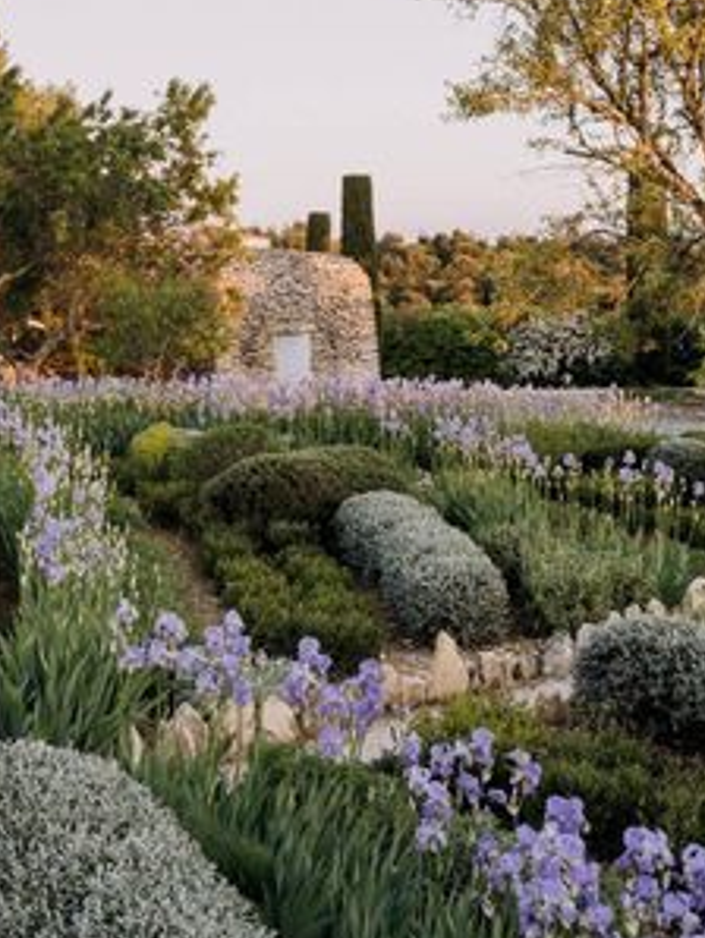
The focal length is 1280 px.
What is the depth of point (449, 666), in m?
7.270
